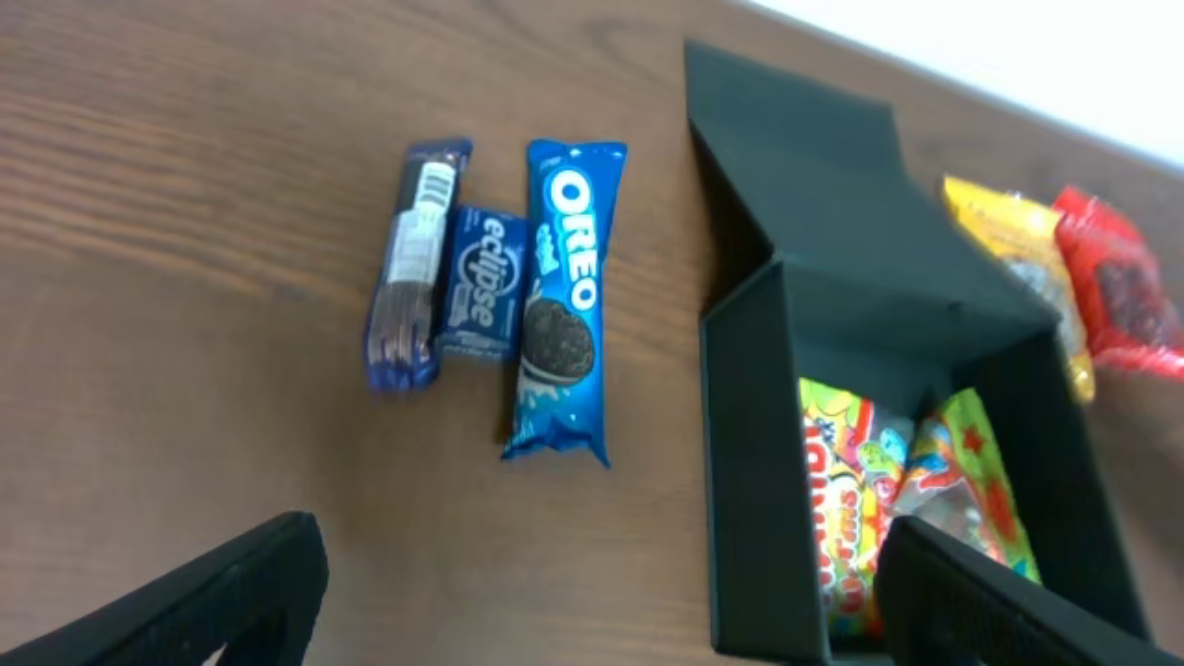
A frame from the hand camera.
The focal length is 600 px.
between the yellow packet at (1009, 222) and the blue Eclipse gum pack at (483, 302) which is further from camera yellow packet
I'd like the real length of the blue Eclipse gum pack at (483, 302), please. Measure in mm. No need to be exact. 79
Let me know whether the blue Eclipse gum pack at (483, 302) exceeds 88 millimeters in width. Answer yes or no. No.
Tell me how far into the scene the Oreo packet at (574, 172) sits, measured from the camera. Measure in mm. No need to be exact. 331
